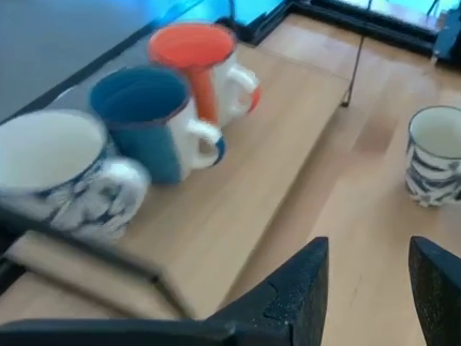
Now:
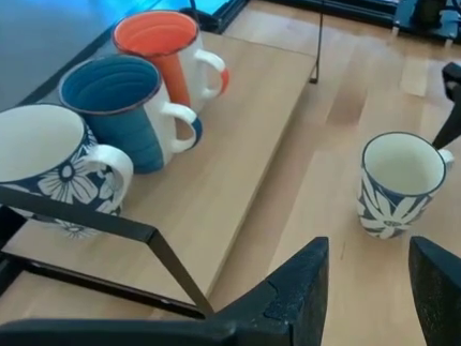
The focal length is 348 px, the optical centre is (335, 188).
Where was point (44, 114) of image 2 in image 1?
[65, 123]
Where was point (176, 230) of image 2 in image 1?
[185, 253]
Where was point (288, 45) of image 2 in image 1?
[323, 64]
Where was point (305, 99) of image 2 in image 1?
[334, 122]
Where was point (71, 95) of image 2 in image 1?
[98, 101]
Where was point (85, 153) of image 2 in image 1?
[100, 169]
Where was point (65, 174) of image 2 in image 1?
[77, 189]
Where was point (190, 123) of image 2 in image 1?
[213, 143]
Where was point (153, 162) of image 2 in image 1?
[172, 177]
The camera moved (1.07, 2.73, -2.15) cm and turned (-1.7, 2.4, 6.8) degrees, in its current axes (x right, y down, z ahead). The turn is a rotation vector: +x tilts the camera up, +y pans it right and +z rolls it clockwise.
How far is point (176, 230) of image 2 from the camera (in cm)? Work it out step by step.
Same point in image 1: (185, 253)
Lens distortion: small
Without the rotation = (185, 253) rotated by (1.7, -2.4, -6.8) degrees = (177, 262)
Parallax in y = 262 − 230 = 32 px
Pixels from centre = 262 − 188 = 74 px
Depth = (focal length × move down − pixels from centre × move ahead) / parallax = (348 × 2.73 − 74 × (-2.15)) / 32 = (950.04 − (-159.1)) / 32 = 1109.14 / 32 = 34.7 cm
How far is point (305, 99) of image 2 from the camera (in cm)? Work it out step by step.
Same point in image 1: (334, 122)
Lens distortion: small
Without the rotation = (334, 122) rotated by (1.7, -2.4, -6.8) degrees = (311, 113)
Parallax in y = 113 − 99 = 14 px
Pixels from centre = 113 − 188 = -75 px
Depth = (focal length × move down − pixels from centre × move ahead) / parallax = (348 × 2.73 − (-75) × (-2.15)) / 14 = (950.04 − 161.25) / 14 = 788.79 / 14 = 56.3 cm
